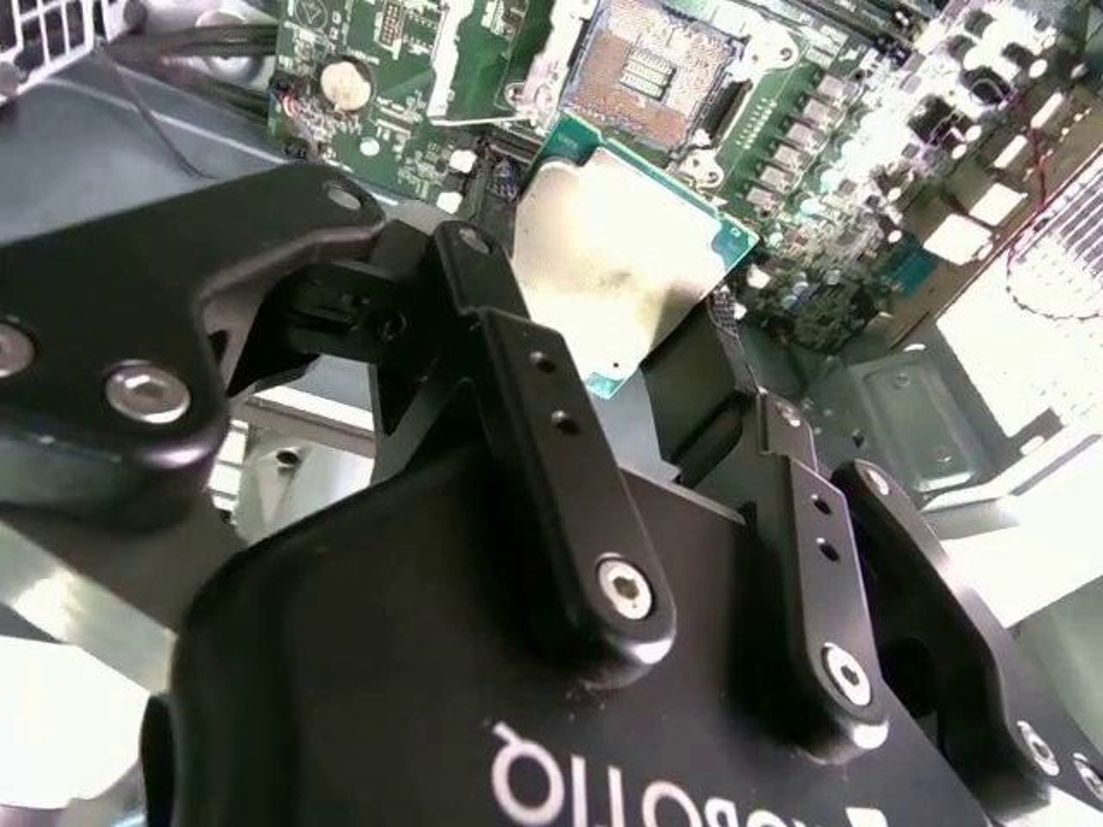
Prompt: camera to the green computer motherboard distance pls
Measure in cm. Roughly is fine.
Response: The green computer motherboard sits about 29 centimeters away.

